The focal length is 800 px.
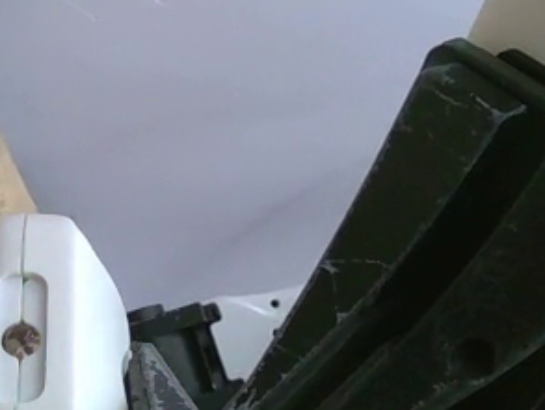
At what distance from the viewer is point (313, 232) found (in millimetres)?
781

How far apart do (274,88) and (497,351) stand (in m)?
0.591

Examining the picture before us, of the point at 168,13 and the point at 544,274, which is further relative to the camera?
the point at 168,13

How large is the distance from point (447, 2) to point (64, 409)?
2.245ft

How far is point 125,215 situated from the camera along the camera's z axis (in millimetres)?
770

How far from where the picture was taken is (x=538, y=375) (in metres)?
0.182

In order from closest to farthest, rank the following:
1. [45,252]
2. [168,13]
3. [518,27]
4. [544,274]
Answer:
[45,252], [544,274], [518,27], [168,13]

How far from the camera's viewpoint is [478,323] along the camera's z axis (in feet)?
0.550

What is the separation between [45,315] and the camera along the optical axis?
102 mm

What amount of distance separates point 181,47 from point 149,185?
0.438ft

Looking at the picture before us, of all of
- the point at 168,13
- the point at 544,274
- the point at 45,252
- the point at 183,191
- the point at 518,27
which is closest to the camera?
the point at 45,252

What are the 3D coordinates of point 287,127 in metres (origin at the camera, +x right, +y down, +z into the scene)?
(0.010, -0.070, 0.752)

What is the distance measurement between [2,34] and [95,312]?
2.189 feet

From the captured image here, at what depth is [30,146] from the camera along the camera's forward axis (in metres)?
0.745

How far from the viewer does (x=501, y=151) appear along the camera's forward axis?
0.568ft

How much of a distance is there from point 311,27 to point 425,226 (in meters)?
0.574

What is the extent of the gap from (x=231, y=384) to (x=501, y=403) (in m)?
0.284

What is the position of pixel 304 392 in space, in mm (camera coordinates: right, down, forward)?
(6, 40, 177)

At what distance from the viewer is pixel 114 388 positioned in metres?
0.107

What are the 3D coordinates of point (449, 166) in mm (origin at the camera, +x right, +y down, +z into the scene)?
(34, -8, 173)

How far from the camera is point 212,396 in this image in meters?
0.449

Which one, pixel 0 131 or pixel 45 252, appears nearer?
pixel 45 252

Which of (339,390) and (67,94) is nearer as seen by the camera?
(339,390)
